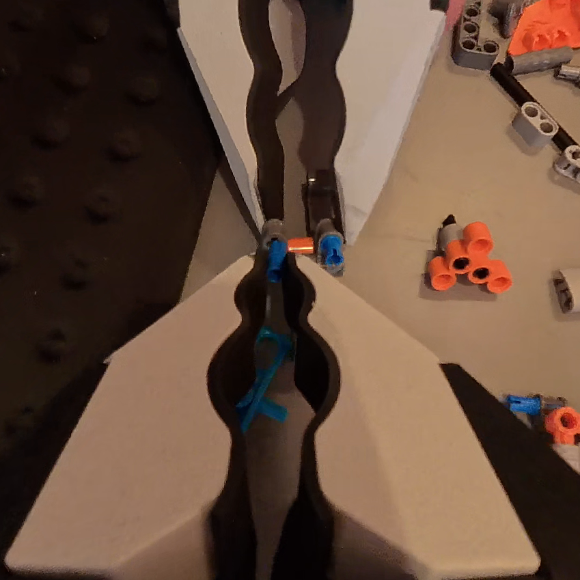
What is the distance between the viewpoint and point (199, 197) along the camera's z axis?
181 mm

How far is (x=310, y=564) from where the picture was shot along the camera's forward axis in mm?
150

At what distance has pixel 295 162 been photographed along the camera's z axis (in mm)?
198

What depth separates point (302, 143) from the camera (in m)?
0.201

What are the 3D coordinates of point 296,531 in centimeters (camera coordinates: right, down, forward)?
(0.1, 6.9, 15.2)

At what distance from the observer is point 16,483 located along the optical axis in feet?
0.233

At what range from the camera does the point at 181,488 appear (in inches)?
2.81

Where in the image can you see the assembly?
[305, 244]

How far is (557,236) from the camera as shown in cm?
19.2

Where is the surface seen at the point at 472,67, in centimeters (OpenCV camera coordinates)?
(6.9, -8.5, 21.7)

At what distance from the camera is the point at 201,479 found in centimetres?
7.2
